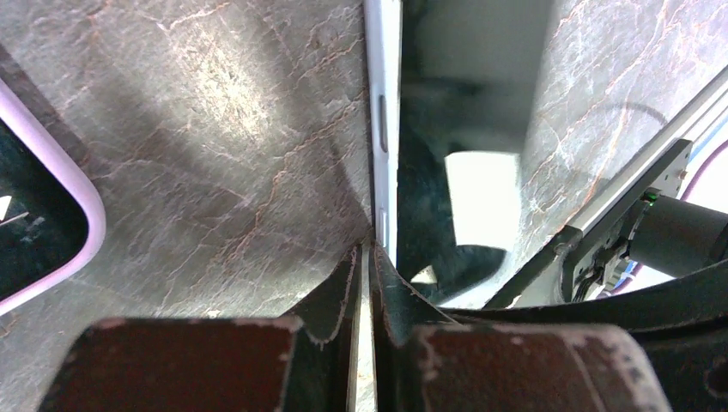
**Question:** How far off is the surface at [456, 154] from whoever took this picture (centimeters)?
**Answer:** The camera is 16.5 cm from the surface at [456, 154].

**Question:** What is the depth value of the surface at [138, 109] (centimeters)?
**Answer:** Approximately 9.1 cm.

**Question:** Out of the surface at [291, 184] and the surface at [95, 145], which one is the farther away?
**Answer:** the surface at [291, 184]

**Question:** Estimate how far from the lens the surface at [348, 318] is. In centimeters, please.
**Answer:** Somewhere near 8.0 cm.

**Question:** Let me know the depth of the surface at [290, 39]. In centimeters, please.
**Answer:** Around 10.6 cm.

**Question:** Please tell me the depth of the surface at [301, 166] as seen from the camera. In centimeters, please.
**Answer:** Roughly 12.3 cm.

